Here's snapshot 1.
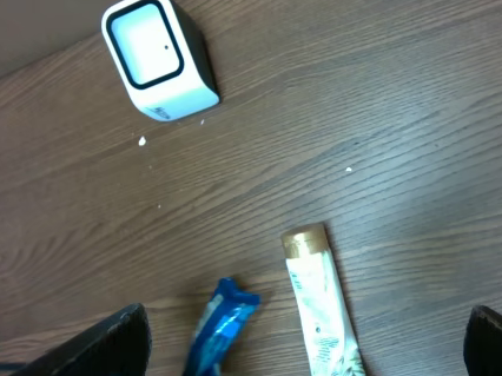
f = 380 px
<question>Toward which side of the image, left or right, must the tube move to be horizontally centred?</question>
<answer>Left.</answer>
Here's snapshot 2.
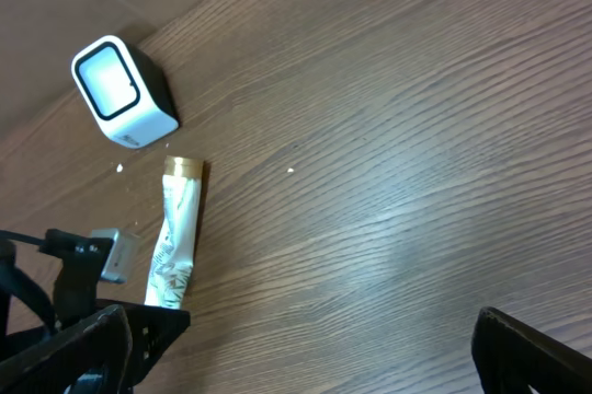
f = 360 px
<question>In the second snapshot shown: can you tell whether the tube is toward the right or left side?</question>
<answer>Left.</answer>
